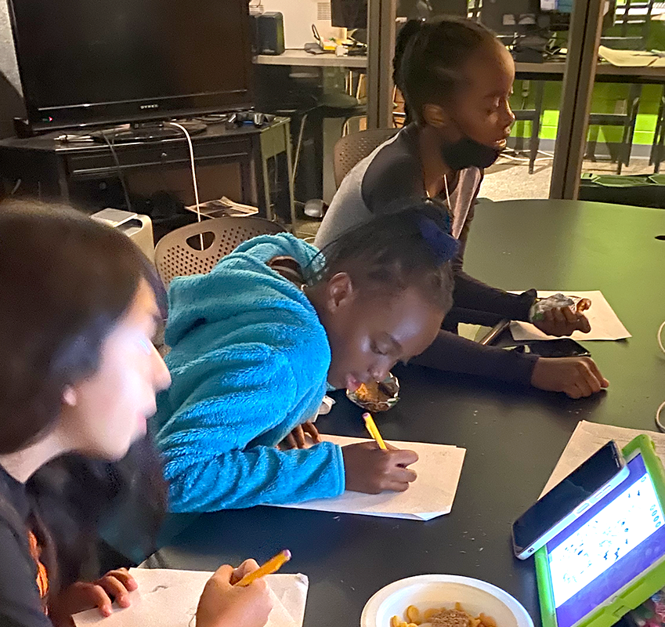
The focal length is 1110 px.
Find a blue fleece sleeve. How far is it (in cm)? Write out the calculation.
Position in the image: (240, 433)
Edge pixels: (168, 390), (338, 494)
Apparent size = sqrt((338 - 168)^2 + (494 - 390)^2) = 199 px
Real size ≈ 24.4 cm
Depth = focal length * real size / apparent size = 1110 * 24.4 / 199 = 136.1 cm
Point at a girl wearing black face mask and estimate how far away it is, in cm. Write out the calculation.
Position in the image: (453, 177)
Edge pixels: (412, 20), (512, 381)
Apparent size = sqrt((512 - 412)^2 + (381 - 20)^2) = 375 px
Real size ≈ 65.4 cm
Depth = focal length * real size / apparent size = 1110 * 65.4 / 375 = 193.6 cm
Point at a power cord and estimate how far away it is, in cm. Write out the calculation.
Position in the image: (193, 171)
Edge pixels: (180, 124), (202, 249)
Apparent size = sqrt((202 - 180)^2 + (249 - 124)^2) = 127 px
Real size ≈ 38.2 cm
Depth = focal length * real size / apparent size = 1110 * 38.2 / 127 = 333.9 cm
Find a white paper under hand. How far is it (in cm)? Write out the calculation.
Position in the image: (414, 498)
Edge pixels: (280, 505), (460, 472)
Apparent size = sqrt((460 - 280)^2 + (505 - 472)^2) = 183 px
Real size ≈ 22.5 cm
Depth = focal length * real size / apparent size = 1110 * 22.5 / 183 = 136.5 cm
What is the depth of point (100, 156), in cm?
315.2
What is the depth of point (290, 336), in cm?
142.8
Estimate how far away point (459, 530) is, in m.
1.319
